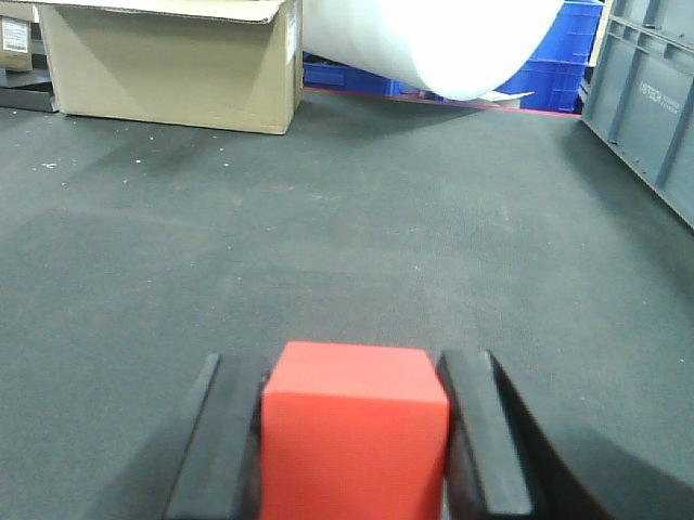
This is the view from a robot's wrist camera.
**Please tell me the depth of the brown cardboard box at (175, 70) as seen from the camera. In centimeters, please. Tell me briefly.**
The camera is 101.1 centimeters from the brown cardboard box at (175, 70).

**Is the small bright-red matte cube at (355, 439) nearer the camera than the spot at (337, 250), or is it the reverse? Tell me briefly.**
The closer one is the small bright-red matte cube at (355, 439).

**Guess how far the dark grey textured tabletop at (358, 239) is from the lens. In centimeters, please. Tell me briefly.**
The dark grey textured tabletop at (358, 239) sits about 73.0 centimeters away.

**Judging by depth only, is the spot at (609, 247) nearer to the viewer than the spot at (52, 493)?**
No

